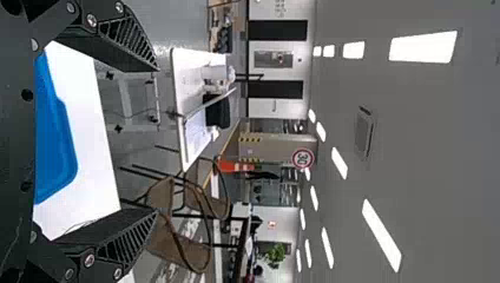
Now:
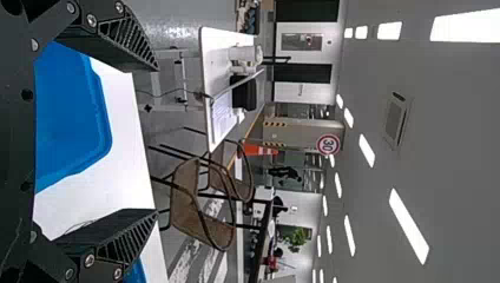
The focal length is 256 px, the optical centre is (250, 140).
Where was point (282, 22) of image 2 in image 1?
[254, 41]
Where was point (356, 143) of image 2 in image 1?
[329, 156]
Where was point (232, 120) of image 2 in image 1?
[206, 138]
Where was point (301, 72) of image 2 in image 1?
[274, 88]
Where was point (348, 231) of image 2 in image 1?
[326, 244]
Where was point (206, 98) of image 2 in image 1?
[179, 117]
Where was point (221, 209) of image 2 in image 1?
[197, 229]
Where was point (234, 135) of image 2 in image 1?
[208, 152]
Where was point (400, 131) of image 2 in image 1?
[368, 143]
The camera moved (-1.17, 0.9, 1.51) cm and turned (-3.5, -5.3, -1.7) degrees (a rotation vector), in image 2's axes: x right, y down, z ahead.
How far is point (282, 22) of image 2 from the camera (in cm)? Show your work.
In image 1: (254, 41)
Lens distortion: small
Corrected for the turn = (254, 41) rotated by (3.5, 5.3, 1.7) degrees = (281, 22)
Parallax in x = 281 - 282 = -1 px, too small to triangulate
Depth ≈ 856.0 cm
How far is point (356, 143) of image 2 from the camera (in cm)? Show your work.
In image 1: (329, 156)
Lens distortion: small
Corrected for the turn = (329, 156) rotated by (3.5, 5.3, 1.7) degrees = (355, 143)
Parallax in x = 355 - 356 = -1 px, too small to triangulate
Depth ≈ 644.6 cm
